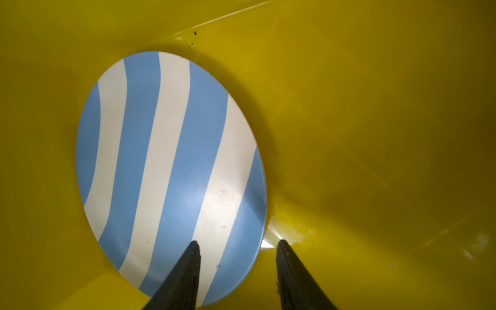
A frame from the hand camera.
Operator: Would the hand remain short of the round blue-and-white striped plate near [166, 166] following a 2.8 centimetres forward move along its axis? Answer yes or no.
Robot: yes
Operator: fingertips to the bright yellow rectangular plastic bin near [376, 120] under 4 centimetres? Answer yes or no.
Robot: no
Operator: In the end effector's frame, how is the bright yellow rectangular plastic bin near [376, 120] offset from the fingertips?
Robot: right 7.8 centimetres; up 5.8 centimetres; forward 3.1 centimetres
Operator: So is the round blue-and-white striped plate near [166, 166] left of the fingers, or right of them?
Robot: left
